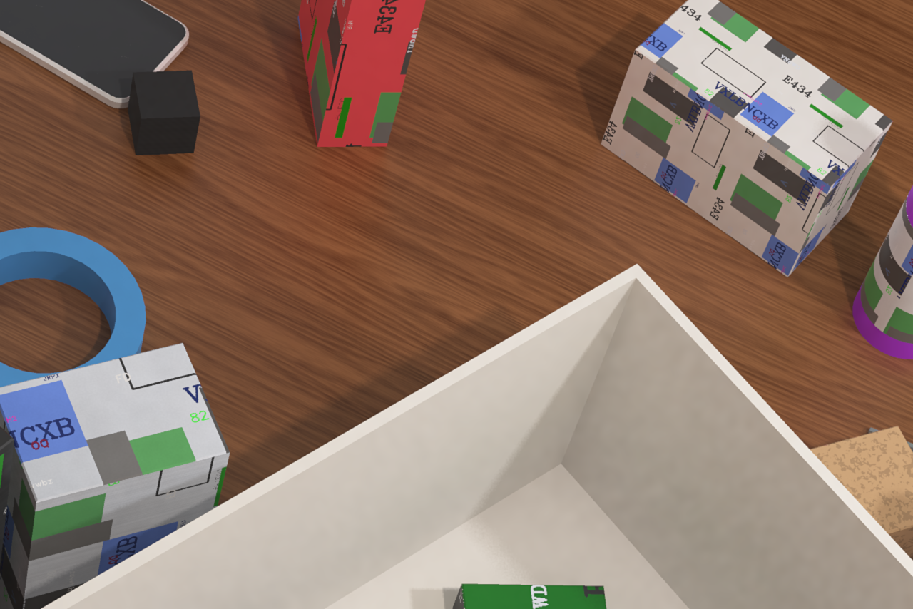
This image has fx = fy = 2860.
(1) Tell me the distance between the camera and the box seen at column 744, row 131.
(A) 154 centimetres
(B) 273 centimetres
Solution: (A)
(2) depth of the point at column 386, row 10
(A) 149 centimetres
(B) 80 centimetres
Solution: (A)
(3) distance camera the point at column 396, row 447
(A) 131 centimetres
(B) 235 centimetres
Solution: (A)
